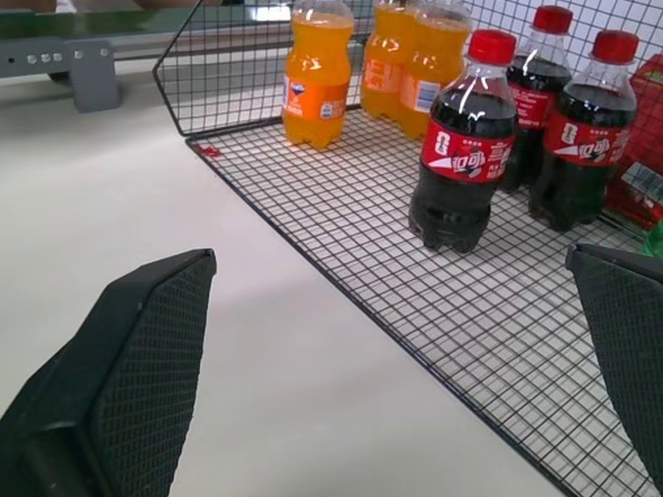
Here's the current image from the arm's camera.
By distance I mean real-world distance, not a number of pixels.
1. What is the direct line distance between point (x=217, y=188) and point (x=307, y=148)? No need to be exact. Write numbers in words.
Twelve centimetres.
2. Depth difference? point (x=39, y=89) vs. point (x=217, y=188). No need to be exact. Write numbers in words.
Twelve centimetres.
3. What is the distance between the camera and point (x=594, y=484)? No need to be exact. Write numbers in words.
Twenty-five centimetres.
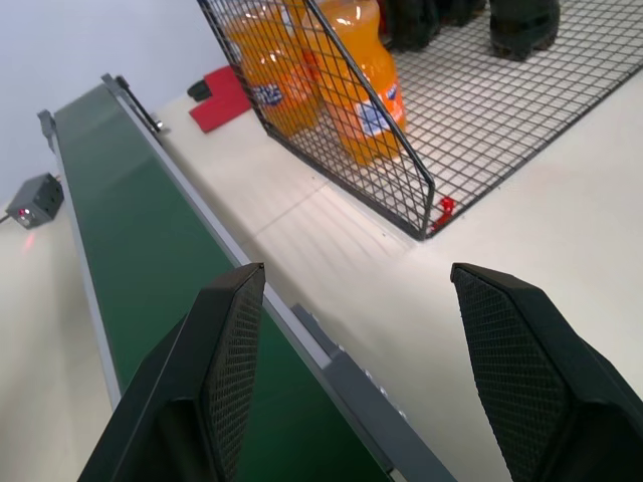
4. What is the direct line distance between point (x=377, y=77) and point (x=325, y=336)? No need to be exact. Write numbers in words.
Twenty-one centimetres.
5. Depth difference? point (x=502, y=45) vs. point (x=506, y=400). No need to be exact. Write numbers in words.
Thirty centimetres.
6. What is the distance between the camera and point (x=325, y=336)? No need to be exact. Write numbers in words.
Seventeen centimetres.
